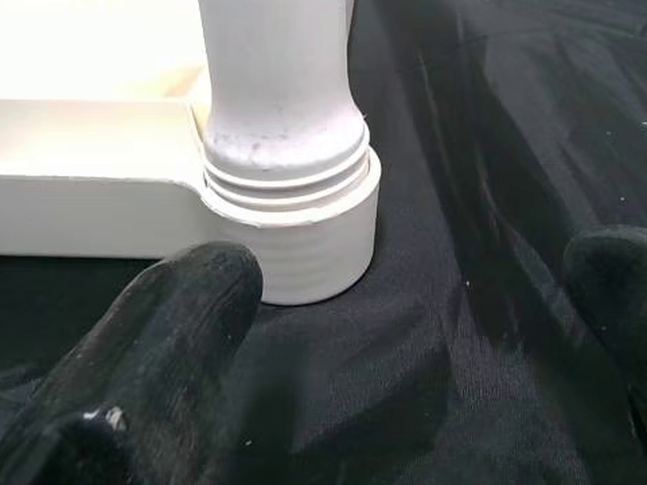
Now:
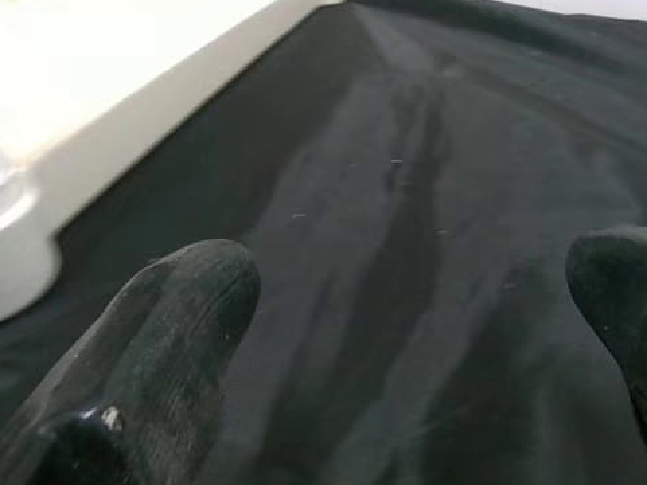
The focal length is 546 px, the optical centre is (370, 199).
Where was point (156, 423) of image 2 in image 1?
on the gripper
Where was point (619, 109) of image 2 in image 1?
out of view
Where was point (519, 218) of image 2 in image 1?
out of view
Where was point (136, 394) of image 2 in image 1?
on the gripper
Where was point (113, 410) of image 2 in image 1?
on the gripper
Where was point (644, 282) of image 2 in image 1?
on the gripper
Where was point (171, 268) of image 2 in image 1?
on the gripper
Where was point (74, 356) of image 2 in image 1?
on the gripper
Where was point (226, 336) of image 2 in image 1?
on the gripper
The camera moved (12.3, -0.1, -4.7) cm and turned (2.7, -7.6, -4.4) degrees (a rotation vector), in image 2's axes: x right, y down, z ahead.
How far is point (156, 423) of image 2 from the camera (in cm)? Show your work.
Match in image 1: it moves with the camera, so can't triangulate
Depth ≈ 6.4 cm
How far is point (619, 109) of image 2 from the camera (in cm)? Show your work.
Match in image 1: out of view, so can't triangulate
Depth ≈ 37.1 cm
